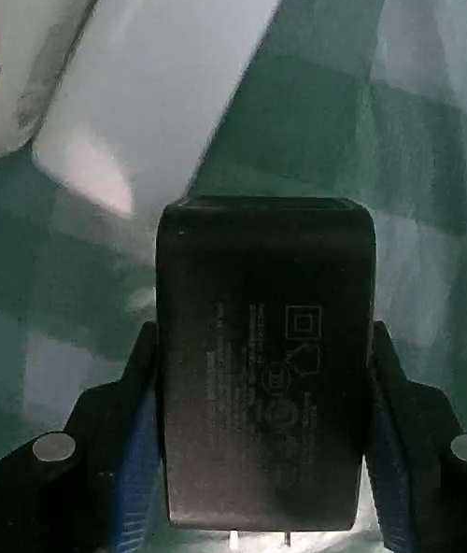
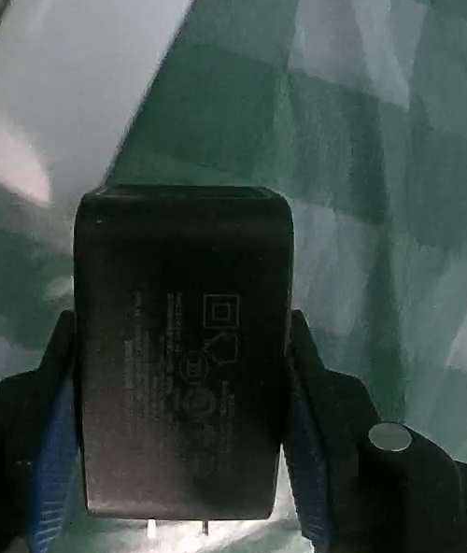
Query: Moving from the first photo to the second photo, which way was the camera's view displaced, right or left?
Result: Right
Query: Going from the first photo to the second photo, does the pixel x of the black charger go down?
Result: Yes
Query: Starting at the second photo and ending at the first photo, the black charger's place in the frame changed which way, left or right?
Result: Right
